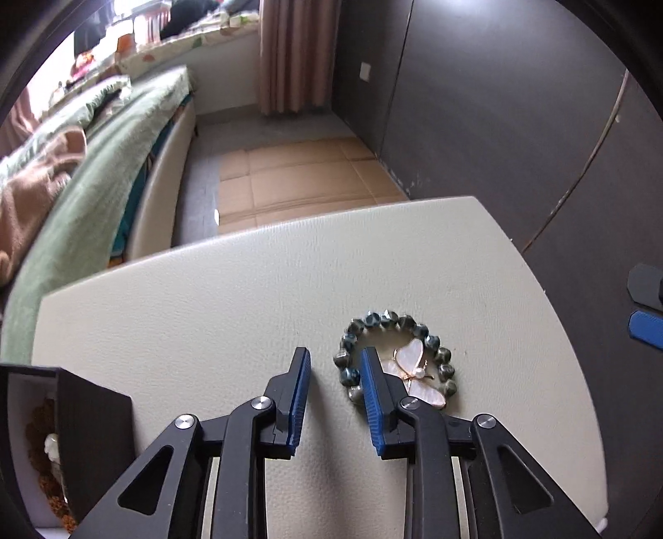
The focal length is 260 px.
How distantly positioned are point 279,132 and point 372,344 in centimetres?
130.6

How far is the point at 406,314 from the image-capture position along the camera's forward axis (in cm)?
13.2

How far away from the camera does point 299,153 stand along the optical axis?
0.995 meters

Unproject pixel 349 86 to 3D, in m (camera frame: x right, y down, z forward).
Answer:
(0.082, -1.028, 1.000)

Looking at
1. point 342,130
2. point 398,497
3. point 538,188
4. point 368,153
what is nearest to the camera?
point 398,497

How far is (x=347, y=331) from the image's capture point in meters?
0.133

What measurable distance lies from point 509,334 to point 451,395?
0.208ft

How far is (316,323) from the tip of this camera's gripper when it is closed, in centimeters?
1.9

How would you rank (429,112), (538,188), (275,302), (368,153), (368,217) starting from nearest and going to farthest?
(275,302) < (368,217) < (538,188) < (429,112) < (368,153)

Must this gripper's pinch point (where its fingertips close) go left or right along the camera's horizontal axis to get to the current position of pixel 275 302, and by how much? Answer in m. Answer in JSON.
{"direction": "left", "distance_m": 0.032}

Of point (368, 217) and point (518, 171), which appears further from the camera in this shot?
point (518, 171)

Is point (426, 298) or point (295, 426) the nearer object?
point (295, 426)

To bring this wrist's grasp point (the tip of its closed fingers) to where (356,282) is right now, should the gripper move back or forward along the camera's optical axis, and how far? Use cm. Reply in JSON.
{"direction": "forward", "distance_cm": 2.0}

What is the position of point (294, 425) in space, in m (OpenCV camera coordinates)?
(-0.012, 0.041, 0.068)

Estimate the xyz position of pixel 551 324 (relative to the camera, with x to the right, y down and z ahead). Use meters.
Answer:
(0.166, 0.028, 0.140)

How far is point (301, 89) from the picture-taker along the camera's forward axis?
3.473 ft

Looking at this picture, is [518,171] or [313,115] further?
[313,115]

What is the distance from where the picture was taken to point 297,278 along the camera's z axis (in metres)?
0.149

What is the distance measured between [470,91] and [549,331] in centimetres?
63.7

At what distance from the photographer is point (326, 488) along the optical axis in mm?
92

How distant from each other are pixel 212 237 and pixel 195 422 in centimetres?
76.3

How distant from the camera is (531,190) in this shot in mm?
396

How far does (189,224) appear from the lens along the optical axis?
745mm

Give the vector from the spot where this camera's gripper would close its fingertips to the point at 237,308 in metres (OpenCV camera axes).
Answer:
(-0.054, -0.023, 0.006)

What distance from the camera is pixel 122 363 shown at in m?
0.109

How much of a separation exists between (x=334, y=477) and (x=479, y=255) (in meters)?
0.173

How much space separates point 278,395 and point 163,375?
8.2 centimetres
